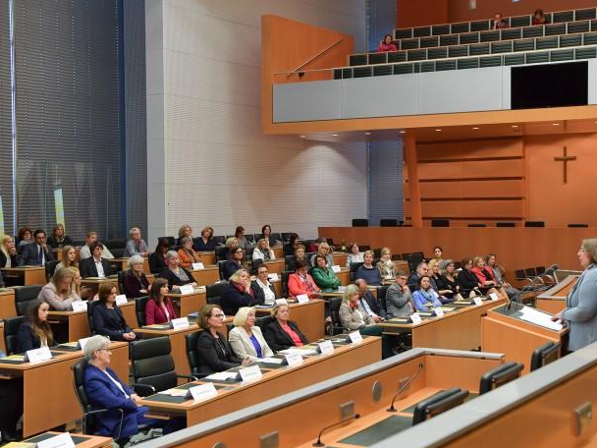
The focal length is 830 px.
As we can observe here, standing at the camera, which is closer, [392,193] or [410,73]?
[410,73]

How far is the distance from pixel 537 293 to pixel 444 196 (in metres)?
8.01

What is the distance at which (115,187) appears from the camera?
51.6ft

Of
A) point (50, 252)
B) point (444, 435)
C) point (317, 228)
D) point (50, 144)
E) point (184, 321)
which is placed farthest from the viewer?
point (317, 228)

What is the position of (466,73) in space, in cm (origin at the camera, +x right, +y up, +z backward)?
(301, 269, -1481)

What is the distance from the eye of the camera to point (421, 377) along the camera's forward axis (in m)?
4.65

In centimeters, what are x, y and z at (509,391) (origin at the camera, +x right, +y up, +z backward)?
(67, -54, -266)

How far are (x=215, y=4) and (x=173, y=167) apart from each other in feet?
11.5

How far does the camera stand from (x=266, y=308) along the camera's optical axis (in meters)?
8.77

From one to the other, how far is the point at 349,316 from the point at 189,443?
6.13 metres

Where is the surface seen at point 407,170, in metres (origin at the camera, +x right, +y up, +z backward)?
(2.44, 1.21, -18.66)

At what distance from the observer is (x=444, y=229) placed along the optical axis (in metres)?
15.8

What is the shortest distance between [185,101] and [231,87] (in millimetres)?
1568

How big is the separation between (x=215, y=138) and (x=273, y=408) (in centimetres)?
1339

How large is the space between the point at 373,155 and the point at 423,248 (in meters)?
5.96

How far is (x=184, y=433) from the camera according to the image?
109 inches

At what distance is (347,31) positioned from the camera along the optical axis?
20.5m

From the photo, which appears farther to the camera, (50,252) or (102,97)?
(102,97)

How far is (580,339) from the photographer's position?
17.7 feet

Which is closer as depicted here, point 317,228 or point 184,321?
point 184,321

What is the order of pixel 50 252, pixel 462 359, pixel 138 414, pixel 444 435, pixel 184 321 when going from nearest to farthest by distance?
pixel 444 435 → pixel 462 359 → pixel 138 414 → pixel 184 321 → pixel 50 252

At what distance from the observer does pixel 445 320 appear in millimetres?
8763

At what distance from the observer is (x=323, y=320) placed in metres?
9.63
